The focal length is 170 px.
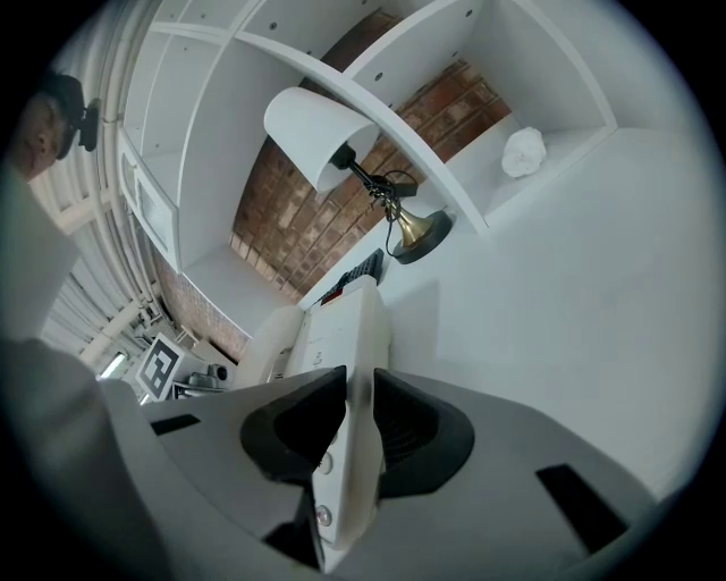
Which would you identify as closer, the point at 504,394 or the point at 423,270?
the point at 504,394

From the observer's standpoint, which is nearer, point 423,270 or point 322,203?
point 423,270

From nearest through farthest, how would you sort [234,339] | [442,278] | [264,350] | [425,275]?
1. [264,350]
2. [442,278]
3. [425,275]
4. [234,339]

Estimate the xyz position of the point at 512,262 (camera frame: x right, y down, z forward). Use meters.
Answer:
(0.147, -0.026, 0.138)

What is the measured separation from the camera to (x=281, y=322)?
0.198m

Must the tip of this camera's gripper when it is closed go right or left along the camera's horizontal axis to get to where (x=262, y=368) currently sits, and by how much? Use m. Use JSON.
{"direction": "left", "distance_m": 0.096}

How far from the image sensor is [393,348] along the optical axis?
20.3 centimetres

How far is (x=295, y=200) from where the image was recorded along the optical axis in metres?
0.541

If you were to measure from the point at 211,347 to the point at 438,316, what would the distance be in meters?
2.958

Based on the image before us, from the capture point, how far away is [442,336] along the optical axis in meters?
0.159

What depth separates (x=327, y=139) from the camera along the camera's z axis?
20.2cm

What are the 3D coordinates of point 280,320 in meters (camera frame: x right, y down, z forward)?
(-0.102, 0.039, 0.200)

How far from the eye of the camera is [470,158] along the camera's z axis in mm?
310

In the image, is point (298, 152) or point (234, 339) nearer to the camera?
point (298, 152)

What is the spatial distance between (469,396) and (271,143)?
2.424ft

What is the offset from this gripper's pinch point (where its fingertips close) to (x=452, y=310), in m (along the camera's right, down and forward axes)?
(0.100, -0.031, 0.064)

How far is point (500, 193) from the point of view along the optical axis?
18.0 centimetres

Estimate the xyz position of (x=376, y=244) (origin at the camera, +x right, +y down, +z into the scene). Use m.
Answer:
(0.034, -0.122, 0.459)

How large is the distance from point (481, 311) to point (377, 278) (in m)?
0.237

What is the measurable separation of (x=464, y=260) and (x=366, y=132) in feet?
0.939

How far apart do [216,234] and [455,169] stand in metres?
0.818

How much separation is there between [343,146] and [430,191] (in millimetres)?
237

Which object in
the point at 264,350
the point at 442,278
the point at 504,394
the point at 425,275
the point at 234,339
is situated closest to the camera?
the point at 504,394

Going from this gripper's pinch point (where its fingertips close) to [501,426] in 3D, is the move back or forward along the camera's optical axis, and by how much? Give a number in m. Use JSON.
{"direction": "back", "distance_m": 0.064}

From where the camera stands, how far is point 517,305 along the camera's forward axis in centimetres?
11.4

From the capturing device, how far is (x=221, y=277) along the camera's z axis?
56.9 centimetres

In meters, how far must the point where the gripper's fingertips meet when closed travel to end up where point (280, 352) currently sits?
0.113
